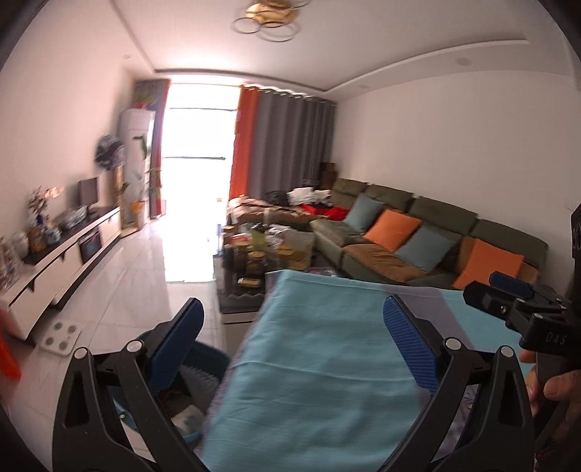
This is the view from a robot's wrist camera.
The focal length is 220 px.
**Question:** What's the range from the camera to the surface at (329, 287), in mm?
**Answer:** I'd estimate 454 millimetres.

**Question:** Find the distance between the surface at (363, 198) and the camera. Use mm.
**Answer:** Close to 2438 millimetres.

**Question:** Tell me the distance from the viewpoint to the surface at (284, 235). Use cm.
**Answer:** Approximately 127.3 centimetres.

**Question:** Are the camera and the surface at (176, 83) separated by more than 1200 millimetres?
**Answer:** Yes.

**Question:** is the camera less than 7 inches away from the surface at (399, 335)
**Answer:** Yes.

